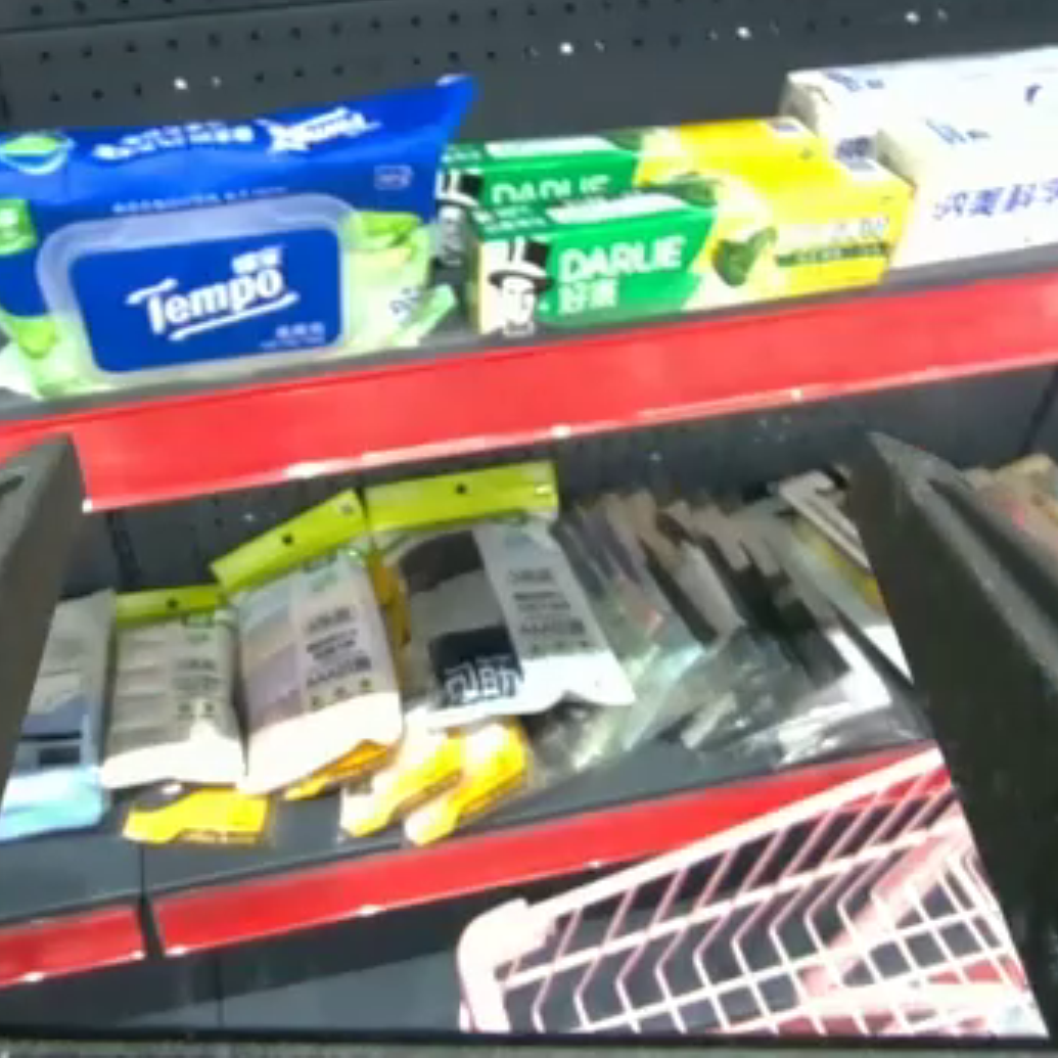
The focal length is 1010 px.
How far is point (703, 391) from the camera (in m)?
0.499
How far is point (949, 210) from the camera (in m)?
0.508
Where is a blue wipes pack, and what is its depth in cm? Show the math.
Location: (179, 249)
Edge pixels: (170, 128), (196, 375)
Size in the image = sqrt((196 - 170)^2 + (375 - 128)^2) = 248 px
True size: about 9.8 cm
Depth = focal length * true size / size in the image = 1010 * 9.8 / 248 = 39.9 cm
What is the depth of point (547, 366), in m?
0.465
